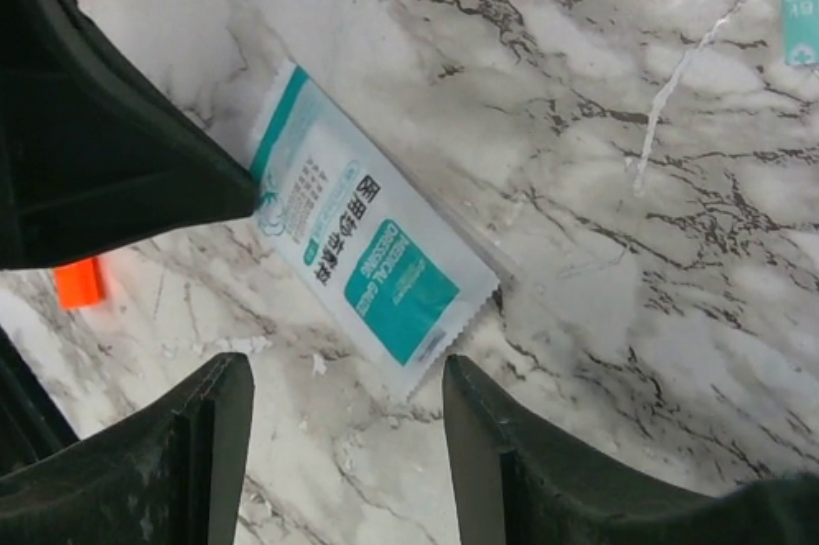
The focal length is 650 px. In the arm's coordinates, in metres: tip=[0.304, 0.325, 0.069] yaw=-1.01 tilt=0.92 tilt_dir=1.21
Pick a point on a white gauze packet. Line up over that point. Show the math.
White gauze packet: pixel (399, 280)
Spot straight below the gripper: (465, 325)
Error right in the image ≈ -0.023 m
Error up in the image ≈ 0.011 m
Image right, in the arm's axes = (cos(yaw), sin(yaw)) = (cos(-1.01), sin(-1.01)) = (0.532, -0.847)
Image up, in the arm's axes = (-sin(yaw), cos(yaw)) = (0.847, 0.532)
Move = error right × image right + error up × image up = -0.023 × (0.532, -0.847) + 0.011 × (0.847, 0.532) = (-0.003, 0.025) m
Target = tip + move = (0.304, 0.325) + (-0.003, 0.025) = (0.301, 0.350) m
Length of the move = √((-0.003)² + 0.025²) = 0.025 m
Lined up already (within 0.02 m)? 0.025 ≥ 0.02, so no
